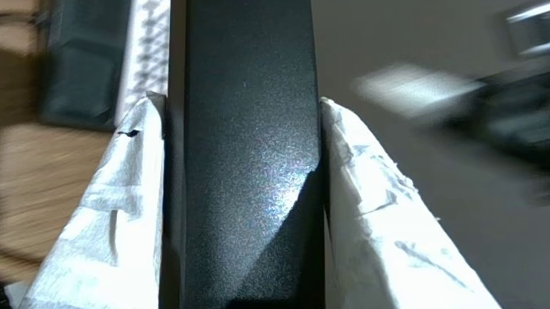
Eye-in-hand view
Could you estimate how far pixel (45, 59) is from the camera? I need it in cm.
Answer:
That's 35.5 centimeters.
Find the distance between pixel (200, 205) and the camera. I need it in cm.
Answer:
It's roughly 9.1 centimeters from the lens.
Calculate the distance from pixel (197, 177) to pixel (200, 205). I need it in cm.
Answer:
Roughly 0.6 centimeters in a straight line.
distance from camera to pixel (21, 216)? I need it in cm.
Answer:
The camera is 36.0 centimeters from pixel (21, 216).
Report the depth value at pixel (373, 11). I need it in cm.
Answer:
96.7 centimeters from the camera.
